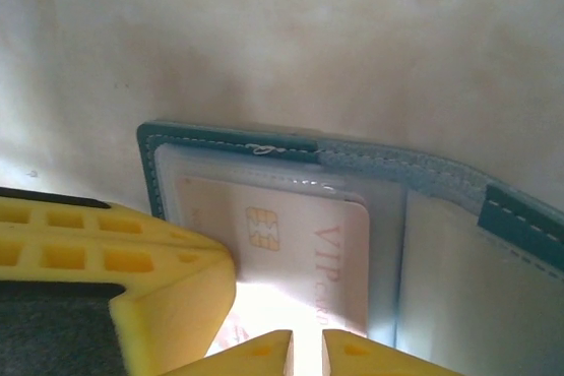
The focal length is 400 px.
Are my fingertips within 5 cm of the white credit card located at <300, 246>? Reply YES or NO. YES
